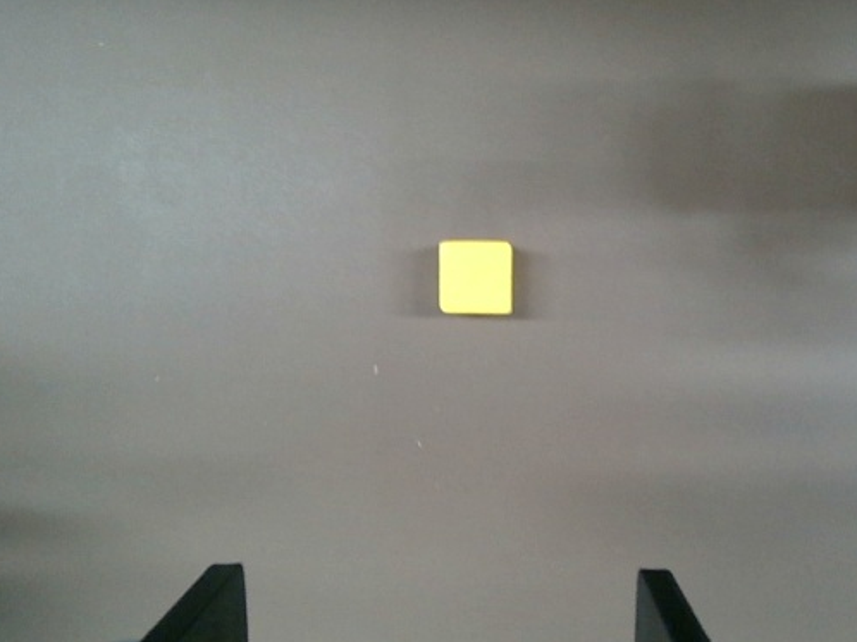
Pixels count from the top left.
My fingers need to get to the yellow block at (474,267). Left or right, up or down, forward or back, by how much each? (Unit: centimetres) That's 0.2 cm right, 7.7 cm up and 31.2 cm forward.
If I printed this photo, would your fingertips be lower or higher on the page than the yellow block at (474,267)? In the photo, the fingertips appear lower than the yellow block at (474,267).
